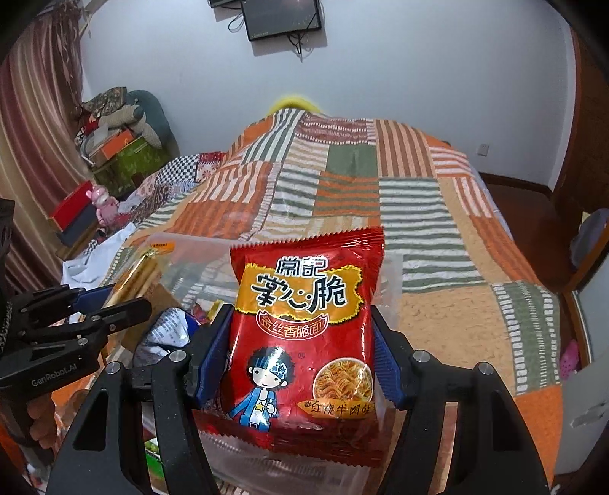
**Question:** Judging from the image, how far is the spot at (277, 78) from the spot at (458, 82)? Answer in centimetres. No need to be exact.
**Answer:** 107 centimetres

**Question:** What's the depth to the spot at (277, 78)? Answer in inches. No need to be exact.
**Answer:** 42 inches

